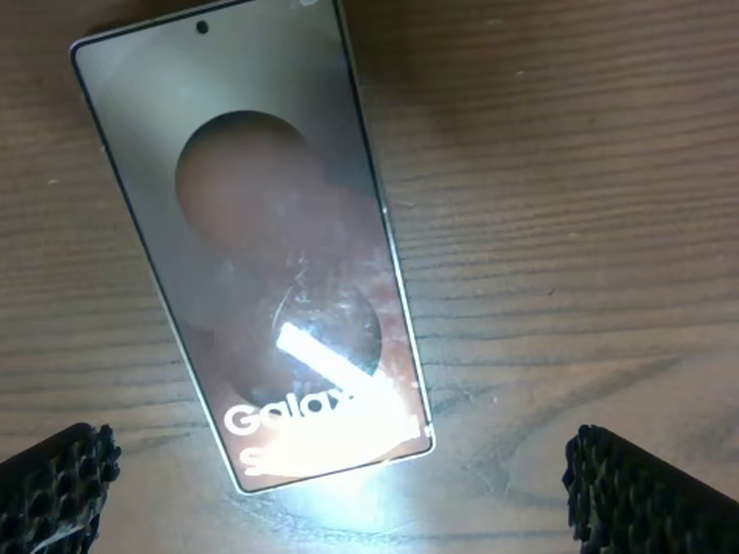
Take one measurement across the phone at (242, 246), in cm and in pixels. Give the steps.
True size ~ 7.5 cm
Opposite edges: (153, 267), (387, 213)
Apparent size = sqrt((387 - 153)**2 + (267 - 213)**2) = 240 px
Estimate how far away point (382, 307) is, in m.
0.17
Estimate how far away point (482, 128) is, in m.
0.16
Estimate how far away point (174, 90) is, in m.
0.14
